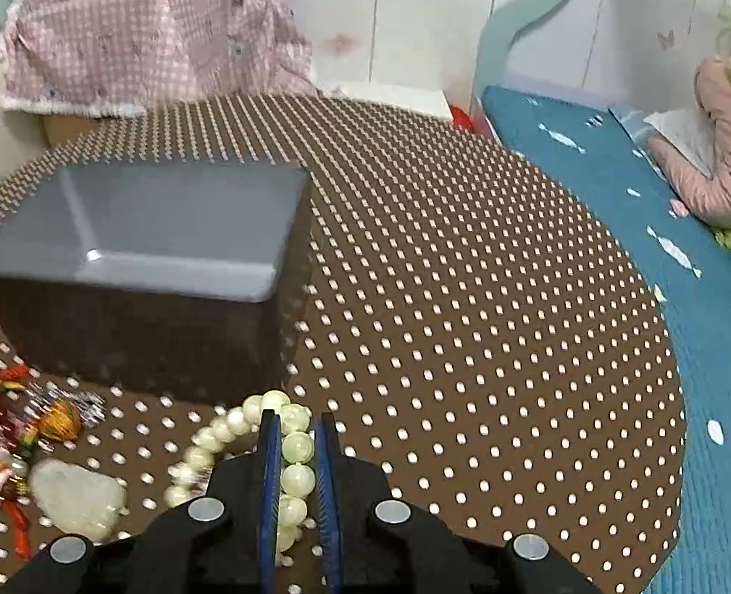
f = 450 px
For this image, is the grey open box at (151,248) less than 60 centimeters away from the camera? Yes or no?
yes
Is it the case that the pale jade pendant at (78,495) is closer to the camera than the point at (46,156)? Yes or no?
yes
How far does the point at (515,132) lie from the point of view of this shot, in centimeters? No need to be exact.
The point at (515,132) has a depth from the camera of 116 centimeters.
The pink checked cover at (151,38) is how far from the camera, in centimeters? No need to be exact.
The depth at the pink checked cover at (151,38) is 75 centimeters.
Along the viewing direction, how far away is the brown polka-dot cloth at (476,314), in centimeters? No need to be exact.
In camera coordinates, the brown polka-dot cloth at (476,314) has a depth of 24 centimeters.
The pale jade pendant at (78,495) is how far from the pink checked cover at (151,38), in centimeters? No need to be exact.
Measured in 3D, the distance from the pink checked cover at (151,38) to the pale jade pendant at (78,495) is 94 centimeters.
Tell me the distance between the camera and the point at (674,251). I need it in centimeters. No need to be exact.
The camera's distance to the point at (674,251) comes out to 84 centimeters.
